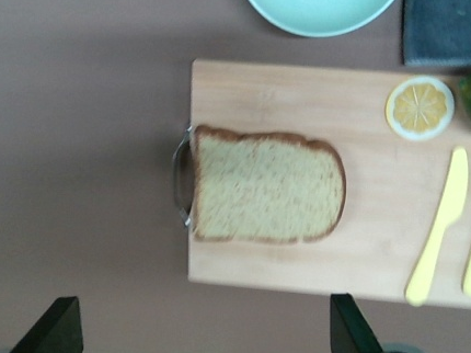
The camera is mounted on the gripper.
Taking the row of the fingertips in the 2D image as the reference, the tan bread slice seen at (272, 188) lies above it.
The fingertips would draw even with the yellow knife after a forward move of 23.7 centimetres.
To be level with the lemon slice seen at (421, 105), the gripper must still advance 21.9 centimetres.
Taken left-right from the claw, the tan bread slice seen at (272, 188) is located 5.0 centimetres right.
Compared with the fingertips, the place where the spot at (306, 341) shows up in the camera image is lower.
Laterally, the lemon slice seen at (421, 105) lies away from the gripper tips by 17.8 centimetres right.
